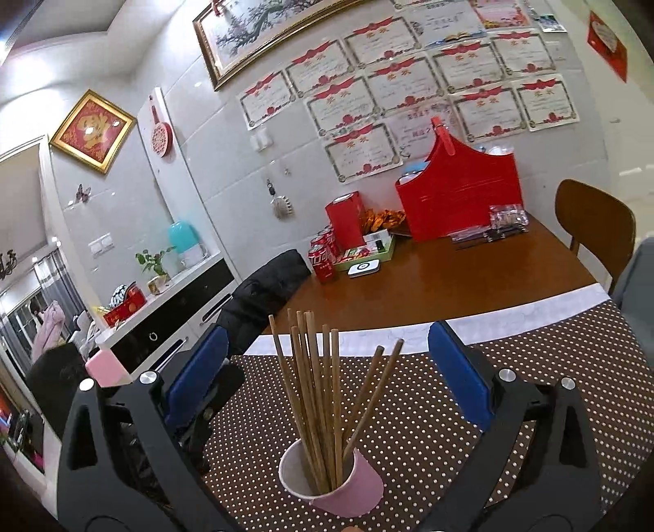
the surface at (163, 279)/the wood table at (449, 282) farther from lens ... surface at (163, 279)
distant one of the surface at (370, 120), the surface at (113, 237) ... surface at (113, 237)
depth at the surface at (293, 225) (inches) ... 47.0
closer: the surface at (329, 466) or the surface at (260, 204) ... surface at (329, 466)
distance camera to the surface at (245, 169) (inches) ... 45.4
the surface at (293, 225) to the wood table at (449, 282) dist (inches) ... 32.3
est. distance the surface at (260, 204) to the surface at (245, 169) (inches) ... 7.7
